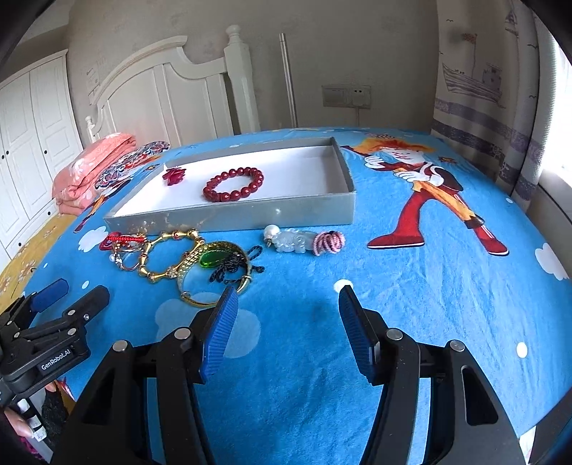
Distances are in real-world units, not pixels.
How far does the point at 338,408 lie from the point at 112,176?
92.1 centimetres

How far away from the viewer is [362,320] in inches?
3.27

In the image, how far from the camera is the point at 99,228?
26.6 centimetres

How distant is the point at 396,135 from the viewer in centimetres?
41.6

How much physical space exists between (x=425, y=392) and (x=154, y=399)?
15.3 centimetres

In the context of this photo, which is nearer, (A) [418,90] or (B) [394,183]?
(B) [394,183]

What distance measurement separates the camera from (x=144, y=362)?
60 millimetres

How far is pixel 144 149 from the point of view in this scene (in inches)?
28.76

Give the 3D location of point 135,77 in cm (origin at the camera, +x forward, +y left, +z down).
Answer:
(76.4, 81.1, -84.3)

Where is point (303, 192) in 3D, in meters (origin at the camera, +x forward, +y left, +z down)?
(0.241, -0.019, -0.044)

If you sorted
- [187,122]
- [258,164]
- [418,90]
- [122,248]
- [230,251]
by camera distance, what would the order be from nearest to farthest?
[230,251] → [122,248] → [258,164] → [418,90] → [187,122]

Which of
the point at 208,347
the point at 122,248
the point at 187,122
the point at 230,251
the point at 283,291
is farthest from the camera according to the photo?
the point at 187,122

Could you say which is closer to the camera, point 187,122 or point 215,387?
point 215,387

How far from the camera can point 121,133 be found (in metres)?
0.941

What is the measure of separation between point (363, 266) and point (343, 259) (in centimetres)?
1.6

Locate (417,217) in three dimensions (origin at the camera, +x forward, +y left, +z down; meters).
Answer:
(0.187, -0.126, -0.015)

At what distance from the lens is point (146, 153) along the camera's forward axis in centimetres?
69.1

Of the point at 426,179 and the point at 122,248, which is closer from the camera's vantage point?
the point at 122,248

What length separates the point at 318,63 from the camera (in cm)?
61.9

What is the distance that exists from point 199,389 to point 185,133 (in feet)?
3.597

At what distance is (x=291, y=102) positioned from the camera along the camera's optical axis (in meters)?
0.672

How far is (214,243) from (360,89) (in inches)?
29.87

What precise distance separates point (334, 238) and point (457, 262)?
0.106 meters
